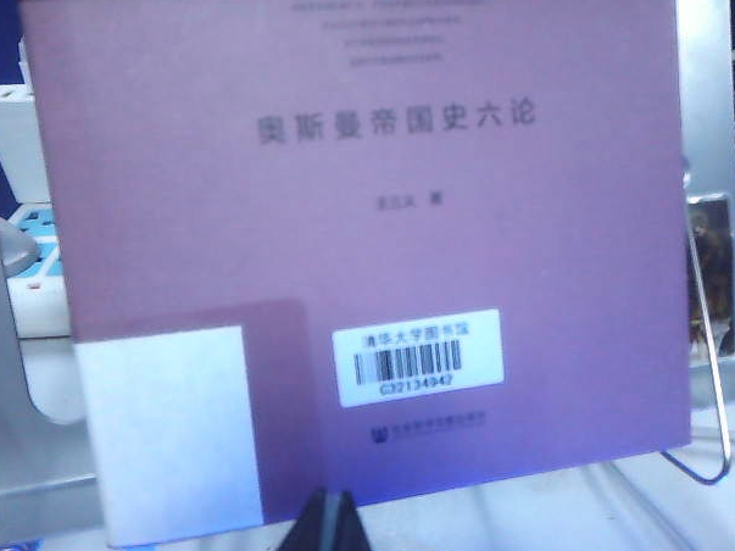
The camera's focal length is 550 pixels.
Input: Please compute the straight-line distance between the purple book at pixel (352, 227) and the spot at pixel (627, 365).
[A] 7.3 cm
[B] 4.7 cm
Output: A
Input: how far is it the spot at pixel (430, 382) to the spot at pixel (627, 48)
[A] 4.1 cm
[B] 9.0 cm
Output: B
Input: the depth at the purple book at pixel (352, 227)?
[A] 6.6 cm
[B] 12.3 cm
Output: B
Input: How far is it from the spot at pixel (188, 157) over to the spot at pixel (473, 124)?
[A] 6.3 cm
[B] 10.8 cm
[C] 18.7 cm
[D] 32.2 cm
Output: A
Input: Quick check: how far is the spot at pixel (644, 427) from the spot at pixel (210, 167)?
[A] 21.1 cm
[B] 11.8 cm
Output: B
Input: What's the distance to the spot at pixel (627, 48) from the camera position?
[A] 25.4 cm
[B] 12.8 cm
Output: B
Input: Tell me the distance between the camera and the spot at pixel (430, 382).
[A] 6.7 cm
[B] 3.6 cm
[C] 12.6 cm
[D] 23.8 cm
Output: C
